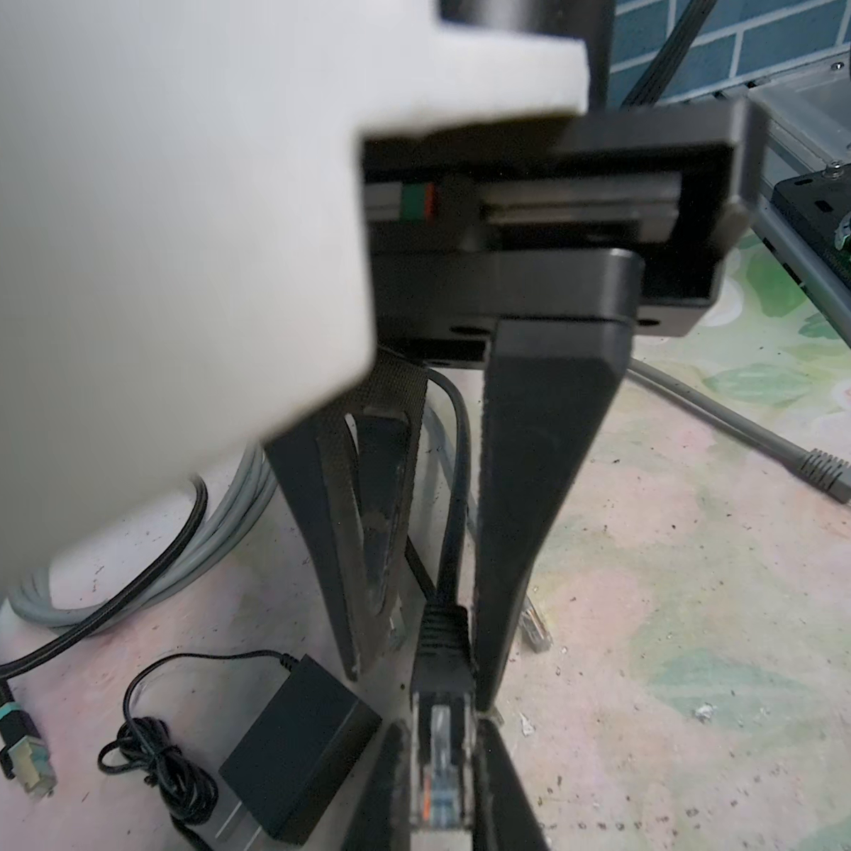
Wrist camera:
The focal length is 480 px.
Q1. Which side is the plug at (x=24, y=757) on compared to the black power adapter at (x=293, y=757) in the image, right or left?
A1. Left

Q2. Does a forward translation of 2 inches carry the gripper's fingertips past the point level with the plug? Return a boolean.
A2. False

